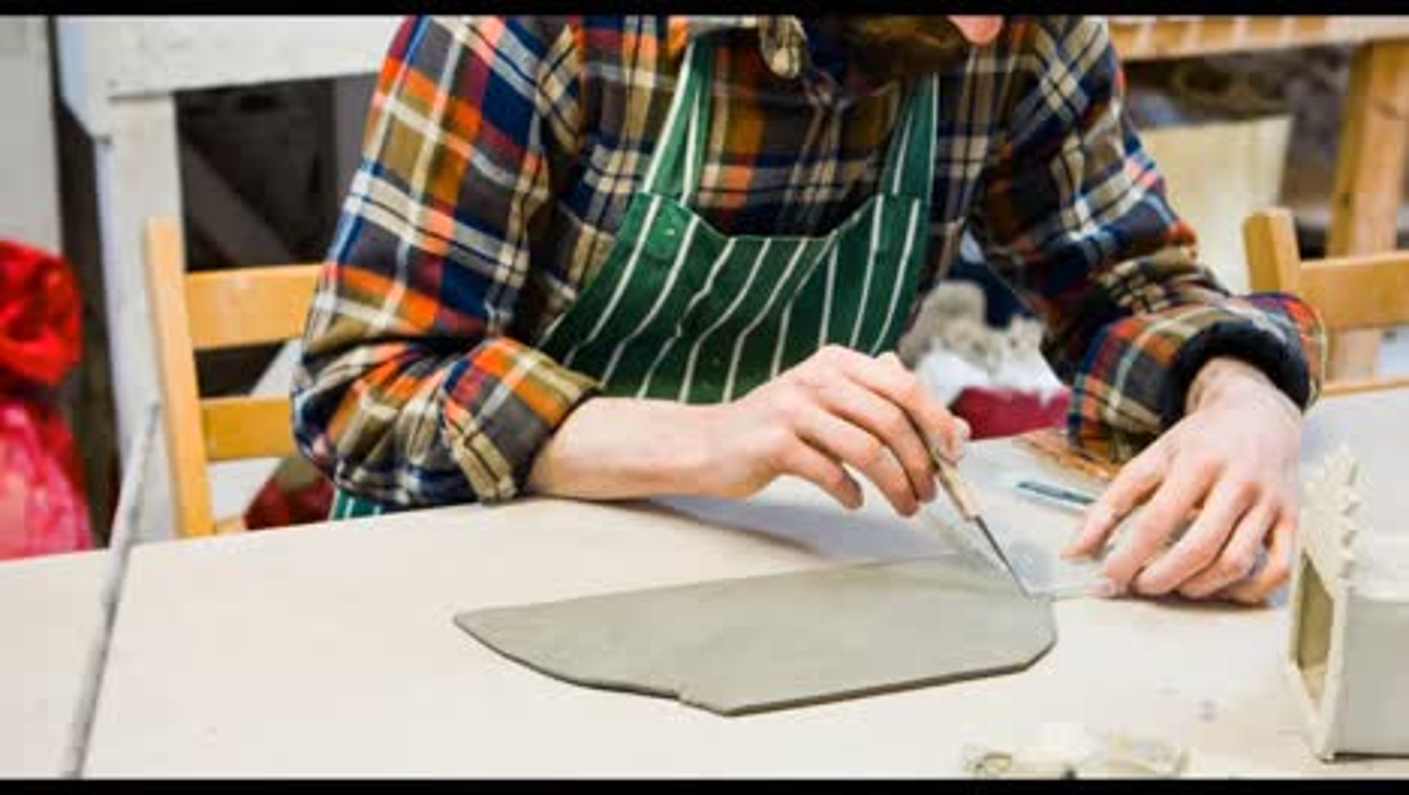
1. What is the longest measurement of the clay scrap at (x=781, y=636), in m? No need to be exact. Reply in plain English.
0.3 m.
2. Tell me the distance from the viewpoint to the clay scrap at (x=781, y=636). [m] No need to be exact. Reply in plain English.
I'd say 1.6 m.
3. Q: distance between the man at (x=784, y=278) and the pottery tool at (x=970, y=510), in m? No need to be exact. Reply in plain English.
My estimate is 0.3 m.
